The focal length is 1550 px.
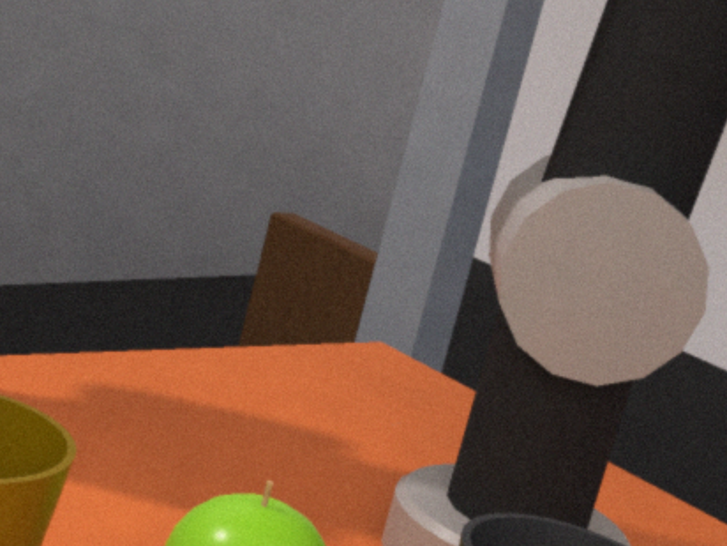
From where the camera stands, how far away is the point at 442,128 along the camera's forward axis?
6.345 feet

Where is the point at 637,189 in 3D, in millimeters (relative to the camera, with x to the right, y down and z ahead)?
(119, -36, 678)

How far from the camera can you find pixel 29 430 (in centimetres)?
55.7

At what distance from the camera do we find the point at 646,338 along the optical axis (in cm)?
69.3

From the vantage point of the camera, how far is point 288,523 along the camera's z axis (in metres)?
0.61

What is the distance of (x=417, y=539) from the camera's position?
28.79 inches

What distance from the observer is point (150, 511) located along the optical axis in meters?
0.74

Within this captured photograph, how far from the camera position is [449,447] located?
94.4 cm

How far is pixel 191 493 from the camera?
0.78 metres

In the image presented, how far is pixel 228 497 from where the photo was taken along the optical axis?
62.1 centimetres
